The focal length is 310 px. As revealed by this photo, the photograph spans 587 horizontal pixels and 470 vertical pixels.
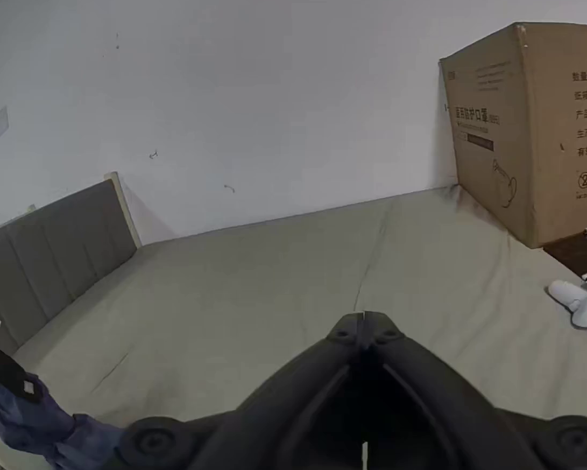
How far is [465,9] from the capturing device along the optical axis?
31.27 inches

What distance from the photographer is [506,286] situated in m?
0.47

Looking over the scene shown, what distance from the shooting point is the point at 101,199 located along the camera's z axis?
125.1 cm

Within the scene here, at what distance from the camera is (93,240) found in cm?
116.3

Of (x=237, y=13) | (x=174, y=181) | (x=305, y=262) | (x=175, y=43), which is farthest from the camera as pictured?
(x=174, y=181)

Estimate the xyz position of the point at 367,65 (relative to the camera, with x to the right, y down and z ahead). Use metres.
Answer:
(0.252, -0.613, 0.970)

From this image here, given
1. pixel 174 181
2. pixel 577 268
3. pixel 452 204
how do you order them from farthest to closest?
pixel 174 181 → pixel 452 204 → pixel 577 268

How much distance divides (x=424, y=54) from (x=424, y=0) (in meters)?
0.22

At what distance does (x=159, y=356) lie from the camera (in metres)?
0.60

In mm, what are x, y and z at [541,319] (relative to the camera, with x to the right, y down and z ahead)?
(382, 154, 368)

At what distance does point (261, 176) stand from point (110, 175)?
79.1cm

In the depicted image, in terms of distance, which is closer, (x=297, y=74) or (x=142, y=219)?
(x=297, y=74)

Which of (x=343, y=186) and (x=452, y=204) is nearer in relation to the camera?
(x=452, y=204)

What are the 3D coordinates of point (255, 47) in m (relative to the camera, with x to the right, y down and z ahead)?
(-0.174, -0.697, 1.019)

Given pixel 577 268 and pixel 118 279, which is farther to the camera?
pixel 118 279

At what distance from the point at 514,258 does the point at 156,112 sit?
139.3 centimetres

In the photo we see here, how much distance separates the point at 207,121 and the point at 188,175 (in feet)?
0.82

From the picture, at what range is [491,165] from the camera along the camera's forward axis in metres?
0.70

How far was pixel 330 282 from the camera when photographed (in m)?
0.69

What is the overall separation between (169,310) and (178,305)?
2.8 centimetres

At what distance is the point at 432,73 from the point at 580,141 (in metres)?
0.67

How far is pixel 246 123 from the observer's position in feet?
3.75

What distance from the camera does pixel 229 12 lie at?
38.53 inches
